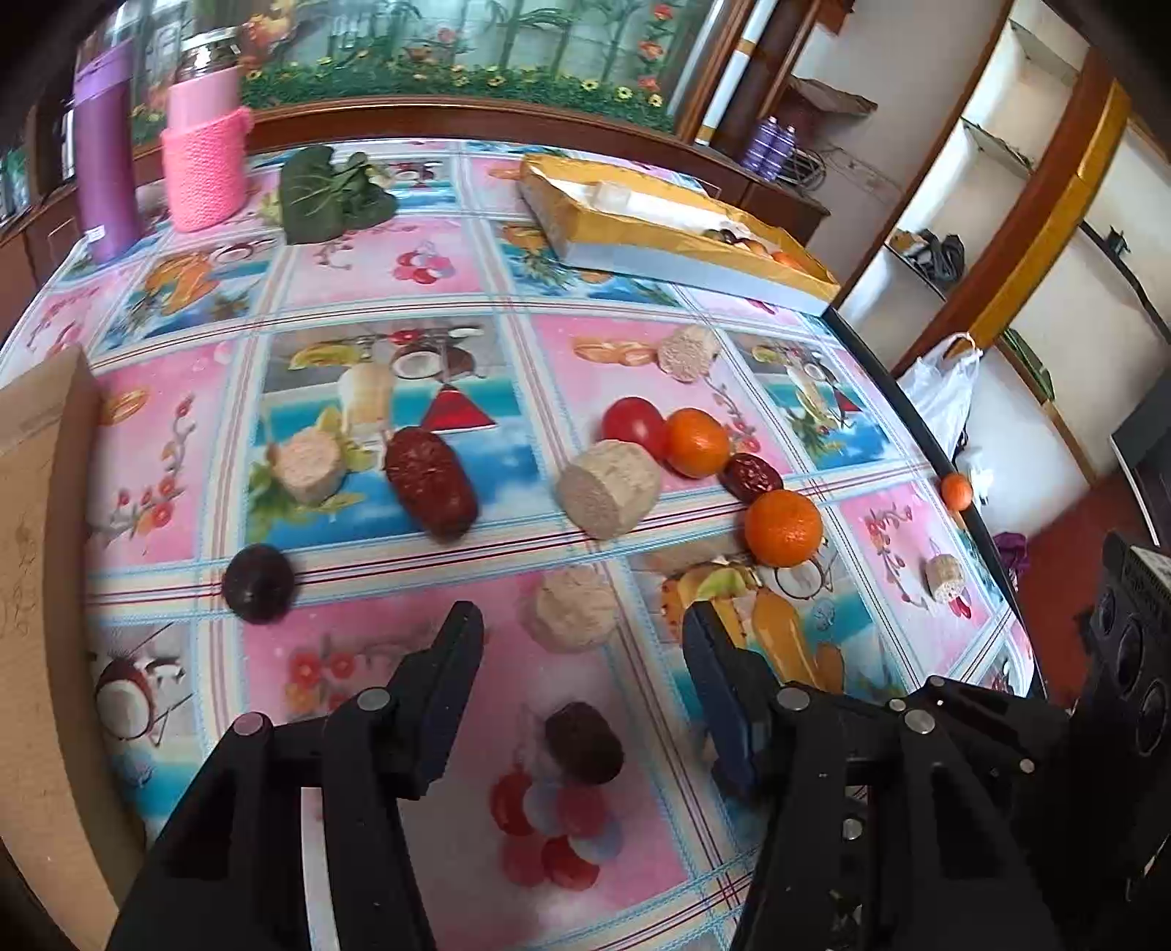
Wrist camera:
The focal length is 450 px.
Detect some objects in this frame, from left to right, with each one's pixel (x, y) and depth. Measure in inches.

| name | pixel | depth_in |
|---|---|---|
| dark purple grape | [258, 583] | 4.4 |
| green leafy vegetable | [320, 202] | 9.2 |
| dried red date | [429, 480] | 5.7 |
| red cherry tomato | [506, 796] | 4.5 |
| red cherry tomato | [520, 858] | 4.0 |
| red cherry tomato | [561, 865] | 4.1 |
| red cherry tomato | [582, 811] | 4.6 |
| red cherry tomato | [634, 419] | 7.3 |
| yellow shallow box | [634, 242] | 11.0 |
| small orange fruit | [698, 446] | 7.6 |
| dried red date | [746, 476] | 8.0 |
| purple bottle | [766, 131] | 39.8 |
| purple bottle | [782, 147] | 40.3 |
| small orange fruit | [784, 528] | 6.9 |
| white plastic bag | [940, 390] | 30.8 |
| small orange fruit | [956, 491] | 10.7 |

